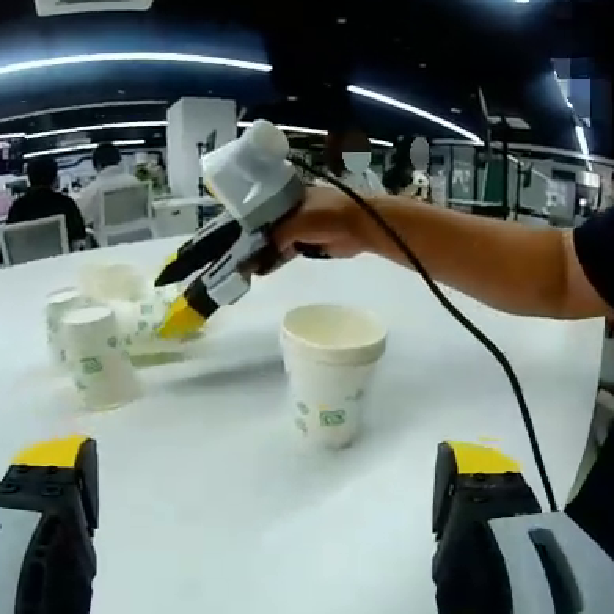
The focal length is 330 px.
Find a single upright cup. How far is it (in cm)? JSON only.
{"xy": [332, 369], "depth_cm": 19.3}
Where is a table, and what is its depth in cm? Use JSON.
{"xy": [247, 529], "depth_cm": 16.0}
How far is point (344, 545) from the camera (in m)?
0.146
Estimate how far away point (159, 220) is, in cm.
264.0
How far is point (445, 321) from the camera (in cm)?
43.2
